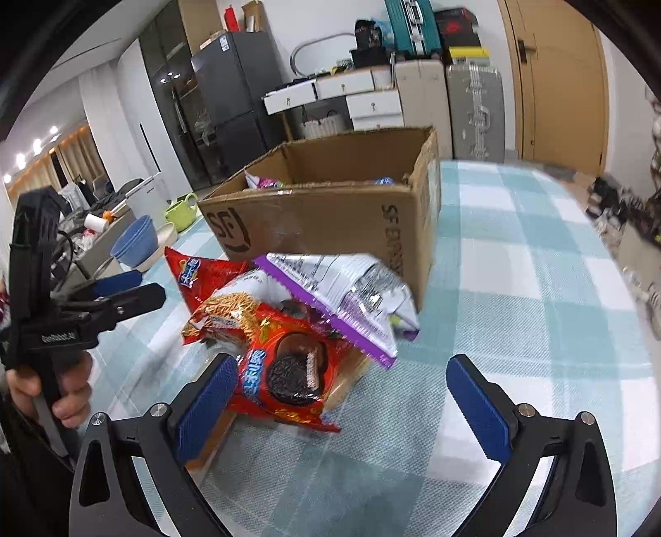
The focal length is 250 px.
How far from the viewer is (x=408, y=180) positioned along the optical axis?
0.456 ft

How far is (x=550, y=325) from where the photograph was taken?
16.4cm

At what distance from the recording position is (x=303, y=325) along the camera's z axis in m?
0.165

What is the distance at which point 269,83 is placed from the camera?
1954mm

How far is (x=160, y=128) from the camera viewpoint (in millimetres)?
2403

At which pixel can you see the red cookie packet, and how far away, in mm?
(288, 371), 140 mm

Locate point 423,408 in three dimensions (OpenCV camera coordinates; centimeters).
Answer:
(5.5, 8.4, 15.2)

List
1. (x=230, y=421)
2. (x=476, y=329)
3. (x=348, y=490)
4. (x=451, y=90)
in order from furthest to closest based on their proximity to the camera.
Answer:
(x=451, y=90), (x=476, y=329), (x=230, y=421), (x=348, y=490)

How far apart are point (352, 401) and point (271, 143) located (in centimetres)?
268.6

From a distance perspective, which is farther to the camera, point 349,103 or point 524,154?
point 524,154

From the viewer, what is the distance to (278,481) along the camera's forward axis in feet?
0.433

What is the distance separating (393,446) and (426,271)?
14.2 centimetres

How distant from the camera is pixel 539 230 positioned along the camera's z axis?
0.254 m

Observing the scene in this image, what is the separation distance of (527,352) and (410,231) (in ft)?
0.442

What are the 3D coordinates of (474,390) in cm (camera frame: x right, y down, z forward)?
(4.9, 3.9, 7.9)

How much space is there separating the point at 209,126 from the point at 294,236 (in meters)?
3.268

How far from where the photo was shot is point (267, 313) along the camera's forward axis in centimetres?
17.1

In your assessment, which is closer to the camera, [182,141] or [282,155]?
[282,155]
